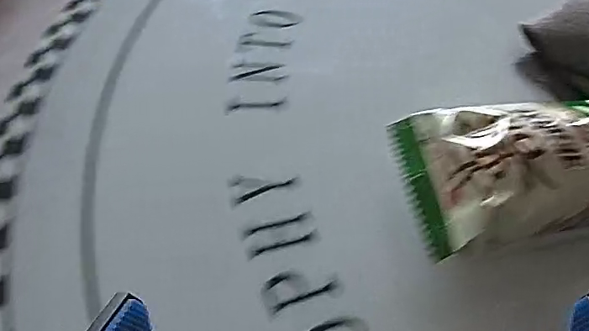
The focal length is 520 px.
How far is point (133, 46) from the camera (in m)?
0.235
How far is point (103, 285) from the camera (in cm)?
15.8
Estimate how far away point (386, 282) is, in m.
0.174
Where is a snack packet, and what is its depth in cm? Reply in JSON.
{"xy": [492, 174], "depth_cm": 15.3}
